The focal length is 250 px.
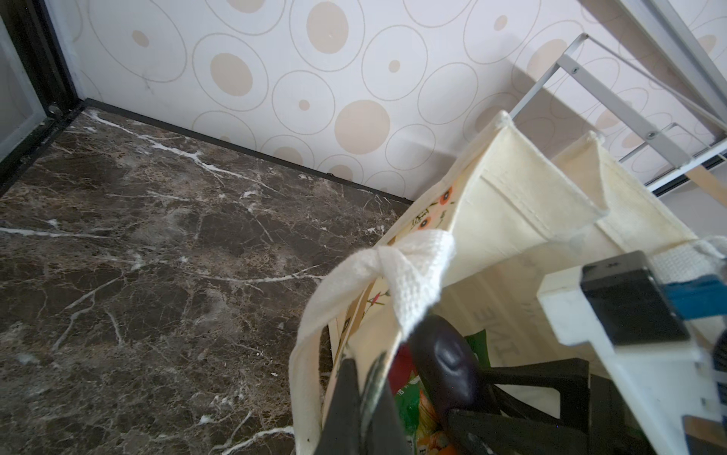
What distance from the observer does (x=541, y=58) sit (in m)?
0.411

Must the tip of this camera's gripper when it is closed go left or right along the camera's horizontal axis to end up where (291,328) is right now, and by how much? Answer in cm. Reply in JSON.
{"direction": "left", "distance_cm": 8.5}

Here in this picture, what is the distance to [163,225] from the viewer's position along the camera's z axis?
31.7 centimetres

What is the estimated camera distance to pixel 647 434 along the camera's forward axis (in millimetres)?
111

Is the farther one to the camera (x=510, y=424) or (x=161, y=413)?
(x=161, y=413)

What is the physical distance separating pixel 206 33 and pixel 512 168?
0.415 m

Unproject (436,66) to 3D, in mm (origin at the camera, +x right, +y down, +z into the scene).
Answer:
(123, -242, 408)

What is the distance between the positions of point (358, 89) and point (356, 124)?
6.1cm

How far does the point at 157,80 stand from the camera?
0.378m

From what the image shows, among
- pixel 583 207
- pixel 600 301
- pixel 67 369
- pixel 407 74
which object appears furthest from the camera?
pixel 407 74

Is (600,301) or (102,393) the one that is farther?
(102,393)

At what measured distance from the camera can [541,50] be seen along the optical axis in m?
0.401

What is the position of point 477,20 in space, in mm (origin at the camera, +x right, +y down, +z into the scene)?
(168, -279, 364)

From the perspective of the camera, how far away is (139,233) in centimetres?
30.0

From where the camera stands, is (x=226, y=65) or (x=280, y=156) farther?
(x=280, y=156)

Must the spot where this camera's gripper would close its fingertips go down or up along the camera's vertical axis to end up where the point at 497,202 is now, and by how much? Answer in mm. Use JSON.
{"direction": "up", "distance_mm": 65}

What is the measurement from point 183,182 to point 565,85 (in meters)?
0.647

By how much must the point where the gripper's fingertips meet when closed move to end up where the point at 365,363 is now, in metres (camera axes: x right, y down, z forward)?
(0.002, -0.012, -0.016)

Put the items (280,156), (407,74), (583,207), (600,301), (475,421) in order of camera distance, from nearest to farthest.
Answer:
(600,301), (583,207), (475,421), (407,74), (280,156)

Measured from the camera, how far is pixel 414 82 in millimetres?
423

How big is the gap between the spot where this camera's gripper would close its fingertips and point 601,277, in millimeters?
115

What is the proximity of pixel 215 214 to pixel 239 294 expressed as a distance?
4.62 inches

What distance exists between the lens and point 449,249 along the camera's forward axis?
0.292 ft

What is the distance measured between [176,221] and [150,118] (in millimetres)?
196

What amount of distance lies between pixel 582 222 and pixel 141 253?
405 mm

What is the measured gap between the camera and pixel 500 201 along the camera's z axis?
14.6cm

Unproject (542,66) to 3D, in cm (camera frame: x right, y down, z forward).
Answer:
(30.3, -25.1, 42.1)
